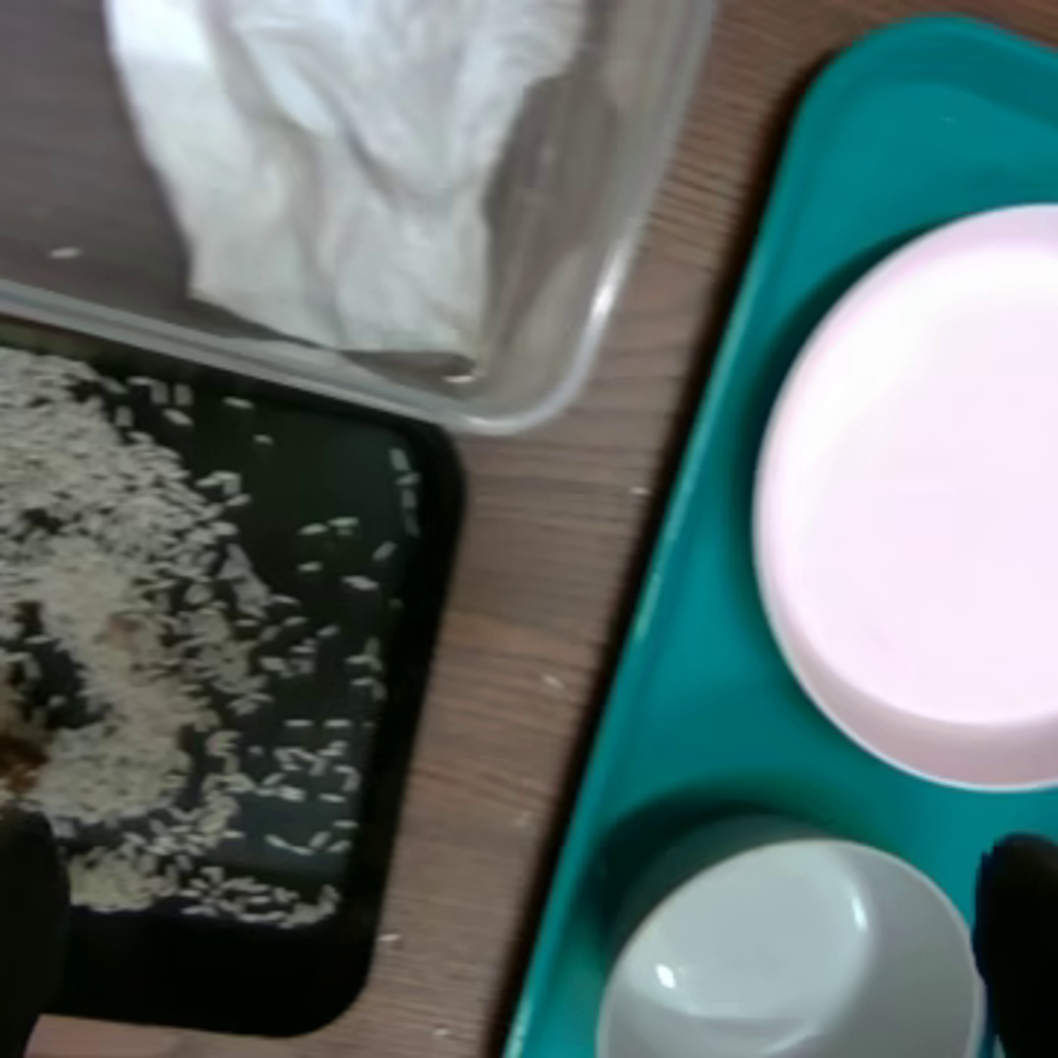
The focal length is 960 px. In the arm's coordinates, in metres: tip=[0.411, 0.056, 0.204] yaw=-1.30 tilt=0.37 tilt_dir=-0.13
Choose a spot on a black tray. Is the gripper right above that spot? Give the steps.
Black tray: at (166, 968)
Going straight down, the gripper lands at: (425, 564)
Error right in the image ≈ -0.084 m
Error up in the image ≈ -0.131 m
Image right, in the arm's axes = (cos(yaw), sin(yaw)) = (cos(-1.30), sin(-1.30)) = (0.267, -0.964)
Image up, in the arm's axes = (-sin(yaw), cos(yaw)) = (0.964, 0.267)
Move = error right * image right + error up * image up = -0.084 * (0.267, -0.964) + (-0.131) * (0.964, 0.267) = (-0.149, 0.046) m
New position = tip + move = (0.411, 0.056) + (-0.149, 0.046) = (0.262, 0.102) m
Distance to move = sqrt((-0.149)^2 + 0.046^2) = 0.156 m
Lined up (within 0.02 m)? 0.156 >= 0.02, so no
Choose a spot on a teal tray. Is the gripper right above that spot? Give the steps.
Teal tray: at (956, 121)
Going straight down, the gripper lands at: (425, 564)
Error right in the image ≈ 0.170 m
Error up in the image ≈ 0.141 m
Image right, in the arm's axes = (cos(yaw), sin(yaw)) = (cos(-1.30), sin(-1.30)) = (0.267, -0.964)
Image up, in the arm's axes = (-sin(yaw), cos(yaw)) = (0.964, 0.267)
Move = error right * image right + error up * image up = 0.170 * (0.267, -0.964) + 0.141 * (0.964, 0.267) = (0.181, -0.126) m
New position = tip + move = (0.411, 0.056) + (0.181, -0.126) = (0.592, -0.070) m
Distance to move = sqrt(0.181^2 + (-0.126)^2) = 0.221 m
Lined up (within 0.02 m)? 0.221 >= 0.02, so no
